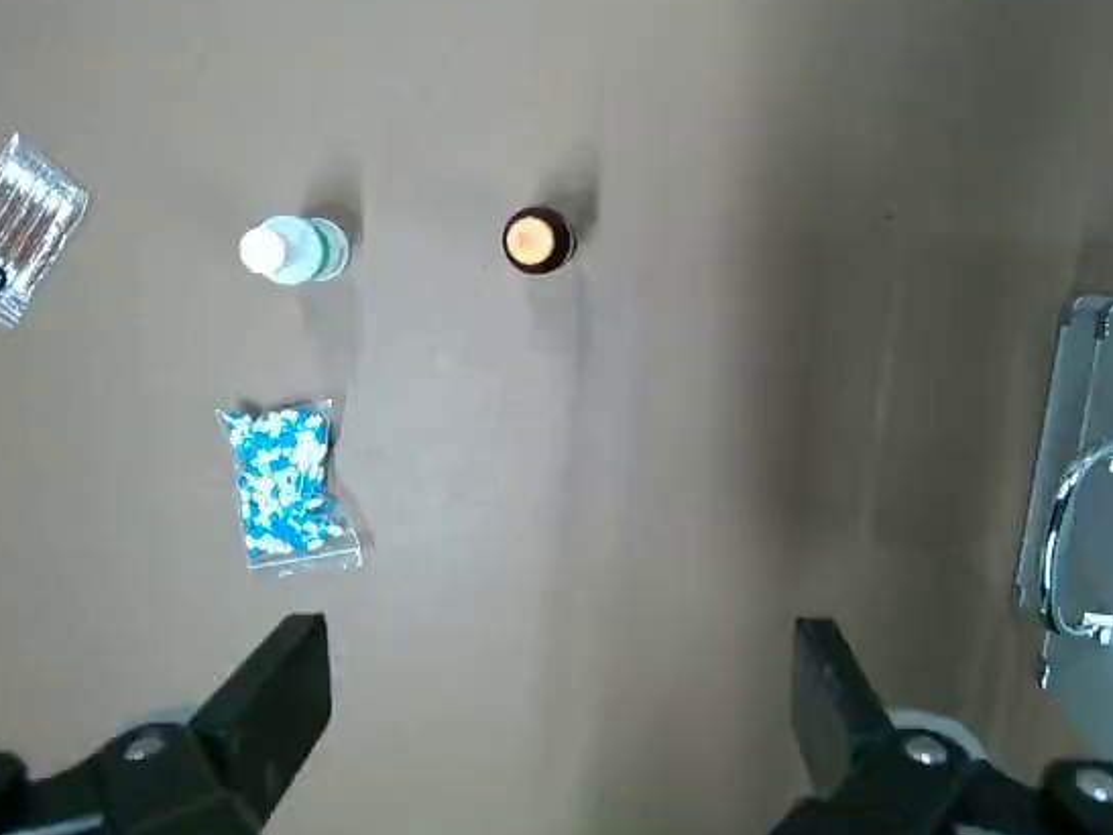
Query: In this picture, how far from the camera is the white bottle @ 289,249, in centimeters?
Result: 50.6 centimeters.
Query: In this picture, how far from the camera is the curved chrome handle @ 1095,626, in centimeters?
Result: 42.4 centimeters.
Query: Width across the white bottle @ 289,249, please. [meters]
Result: 0.044 meters.
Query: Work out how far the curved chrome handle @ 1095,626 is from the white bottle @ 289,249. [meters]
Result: 0.522 meters.
